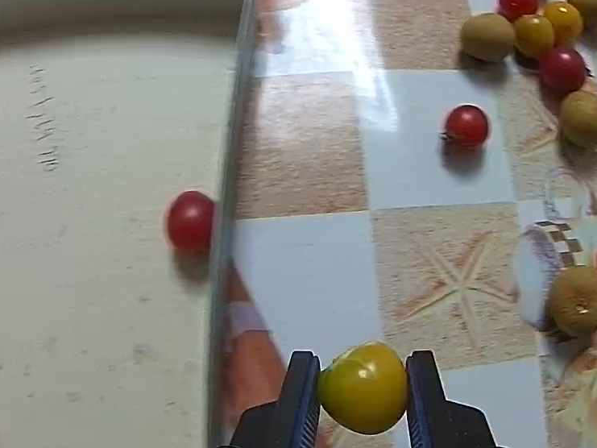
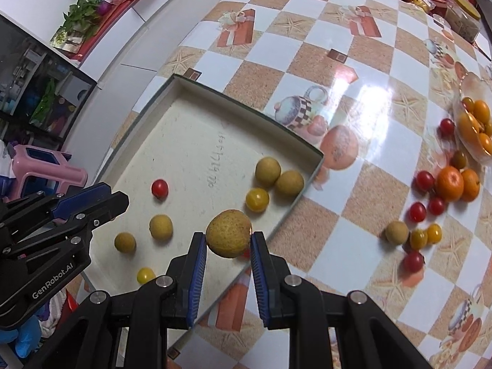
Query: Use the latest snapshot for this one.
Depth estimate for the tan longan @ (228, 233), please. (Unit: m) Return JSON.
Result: {"estimate_m": 0.111}
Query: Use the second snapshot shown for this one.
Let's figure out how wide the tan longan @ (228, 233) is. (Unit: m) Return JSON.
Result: {"estimate_m": 0.024}
